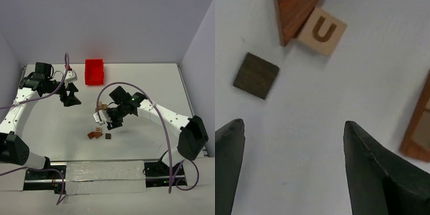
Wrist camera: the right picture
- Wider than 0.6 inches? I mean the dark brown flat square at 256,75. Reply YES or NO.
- YES
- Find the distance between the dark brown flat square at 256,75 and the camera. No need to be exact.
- It's about 10 inches away.
